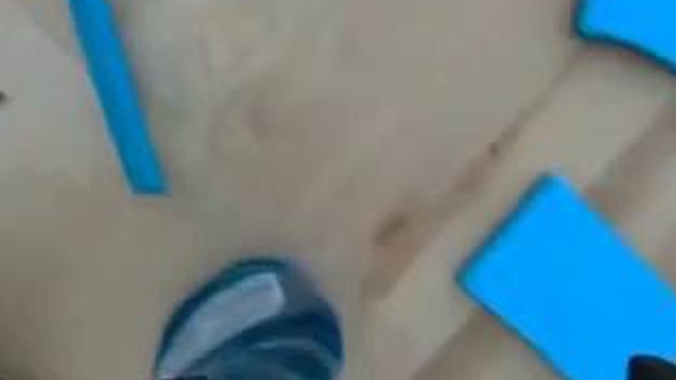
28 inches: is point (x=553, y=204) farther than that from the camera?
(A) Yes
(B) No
(B) No
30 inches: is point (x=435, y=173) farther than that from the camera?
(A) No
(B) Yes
(A) No
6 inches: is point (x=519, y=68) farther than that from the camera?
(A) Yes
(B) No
(A) Yes
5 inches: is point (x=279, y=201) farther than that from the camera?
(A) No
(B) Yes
(B) Yes
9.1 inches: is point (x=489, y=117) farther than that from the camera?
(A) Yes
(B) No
(A) Yes
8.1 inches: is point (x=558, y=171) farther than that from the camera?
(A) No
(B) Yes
(B) Yes
